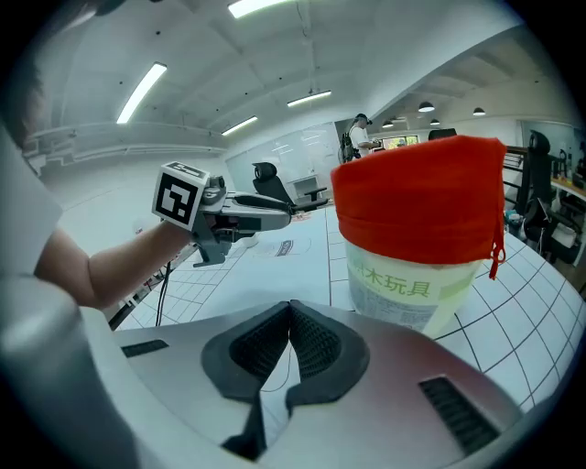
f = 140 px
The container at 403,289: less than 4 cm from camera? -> no
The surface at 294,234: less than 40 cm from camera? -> no
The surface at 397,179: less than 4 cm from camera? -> no
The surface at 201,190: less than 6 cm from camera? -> no
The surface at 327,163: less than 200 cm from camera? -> no
